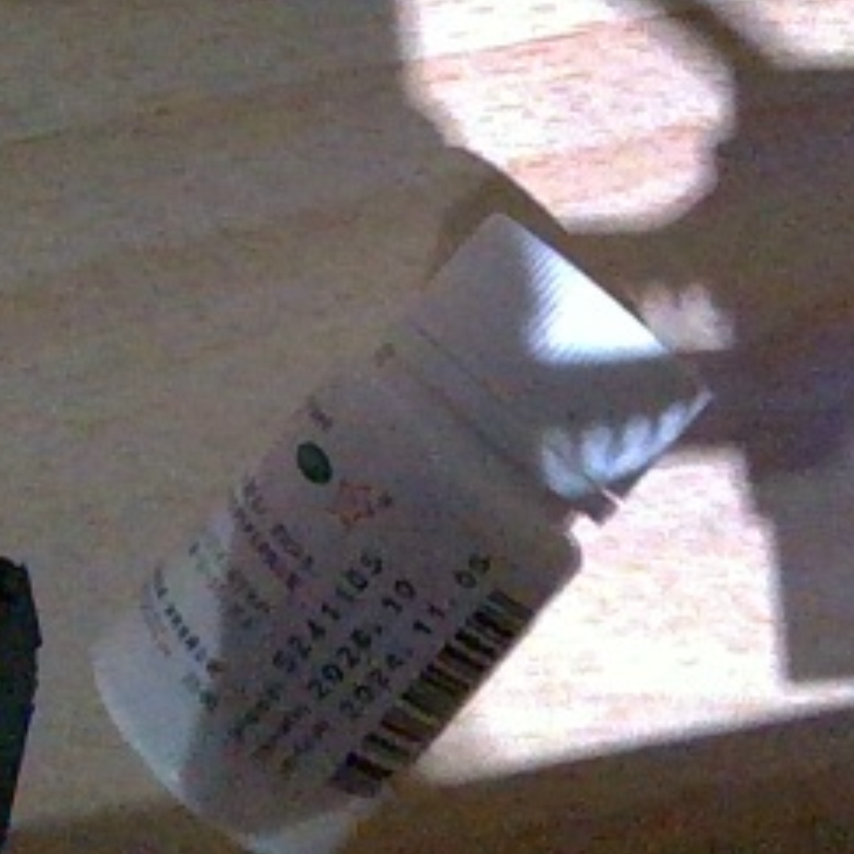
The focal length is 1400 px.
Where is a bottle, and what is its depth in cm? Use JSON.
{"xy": [295, 656], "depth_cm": 10.6}
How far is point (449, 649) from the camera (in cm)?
10.7
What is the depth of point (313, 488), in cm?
10.6
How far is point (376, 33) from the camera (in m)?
0.139
